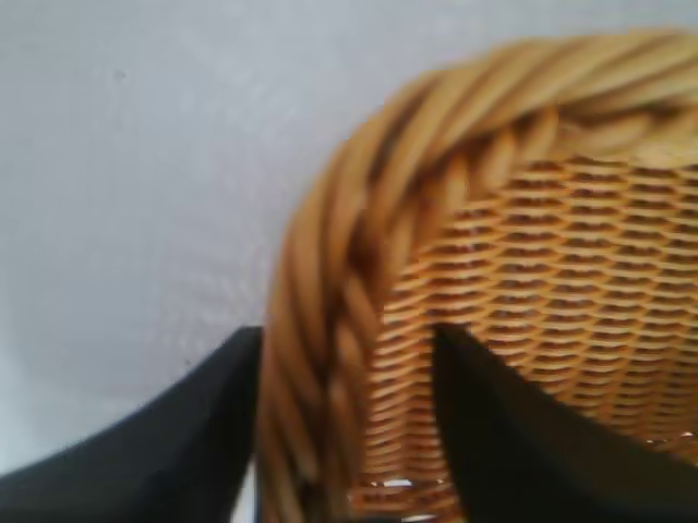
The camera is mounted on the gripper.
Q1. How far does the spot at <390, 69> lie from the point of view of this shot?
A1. 14.9cm

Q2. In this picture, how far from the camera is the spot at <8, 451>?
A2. 16.3cm

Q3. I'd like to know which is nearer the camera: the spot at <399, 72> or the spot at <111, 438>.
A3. The spot at <111, 438>

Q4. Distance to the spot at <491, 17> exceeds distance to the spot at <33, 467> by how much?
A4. 8.3cm

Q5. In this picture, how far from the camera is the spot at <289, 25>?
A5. 13.7cm

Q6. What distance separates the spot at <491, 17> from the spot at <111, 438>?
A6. 13.3cm

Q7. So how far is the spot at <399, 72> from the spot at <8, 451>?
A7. 15.3cm

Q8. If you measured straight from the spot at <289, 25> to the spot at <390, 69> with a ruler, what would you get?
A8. 2.9cm

